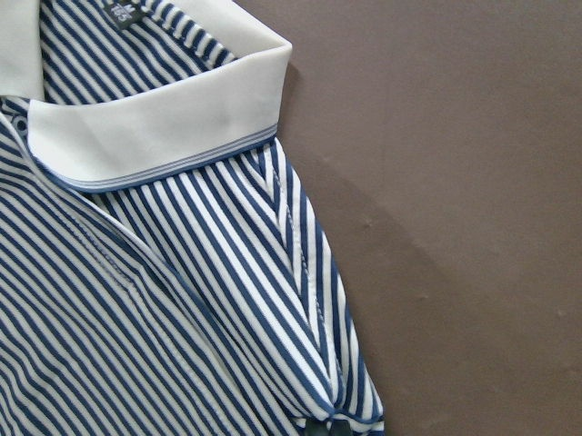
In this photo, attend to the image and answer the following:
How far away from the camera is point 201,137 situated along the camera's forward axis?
193 millimetres

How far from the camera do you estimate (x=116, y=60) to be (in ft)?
0.681

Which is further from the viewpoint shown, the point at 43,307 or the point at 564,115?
the point at 43,307

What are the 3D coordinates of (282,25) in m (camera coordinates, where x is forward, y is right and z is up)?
(0.197, -0.005, 0.089)

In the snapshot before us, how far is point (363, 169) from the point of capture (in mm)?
189

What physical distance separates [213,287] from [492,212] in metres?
0.126

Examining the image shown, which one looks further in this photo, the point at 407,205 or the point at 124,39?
the point at 124,39

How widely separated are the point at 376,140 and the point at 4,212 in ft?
0.608

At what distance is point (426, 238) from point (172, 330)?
0.121m

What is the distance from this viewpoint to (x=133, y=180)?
0.197 meters

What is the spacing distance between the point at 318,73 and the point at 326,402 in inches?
5.67

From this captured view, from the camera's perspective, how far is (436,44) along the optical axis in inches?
7.41

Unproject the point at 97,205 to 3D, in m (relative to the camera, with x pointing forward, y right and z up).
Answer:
(0.199, -0.092, 0.005)

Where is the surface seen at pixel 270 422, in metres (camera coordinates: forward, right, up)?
(0.179, -0.009, -0.088)

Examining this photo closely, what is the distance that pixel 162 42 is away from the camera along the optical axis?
0.667 ft

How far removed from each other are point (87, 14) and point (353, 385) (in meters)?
0.218

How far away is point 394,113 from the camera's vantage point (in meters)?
0.189

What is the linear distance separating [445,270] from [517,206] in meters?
0.041

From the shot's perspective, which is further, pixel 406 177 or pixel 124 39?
pixel 124 39

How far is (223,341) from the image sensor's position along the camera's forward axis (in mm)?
186

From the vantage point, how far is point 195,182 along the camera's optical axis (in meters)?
0.195
